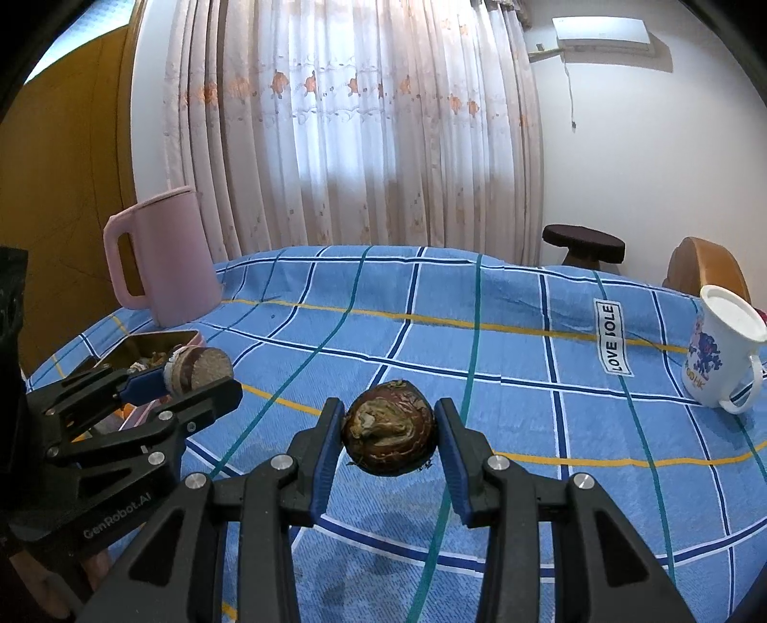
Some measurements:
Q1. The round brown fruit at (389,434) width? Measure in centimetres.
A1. 3.6 centimetres wide.

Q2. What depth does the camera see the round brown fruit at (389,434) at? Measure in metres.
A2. About 0.101 metres from the camera.

